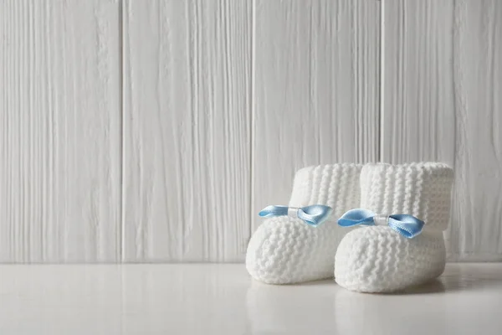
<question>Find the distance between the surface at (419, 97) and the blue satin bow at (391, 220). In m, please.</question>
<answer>0.169 metres</answer>
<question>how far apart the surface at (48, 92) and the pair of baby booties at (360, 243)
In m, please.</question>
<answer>0.291 metres</answer>
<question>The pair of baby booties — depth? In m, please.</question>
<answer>0.596 metres</answer>
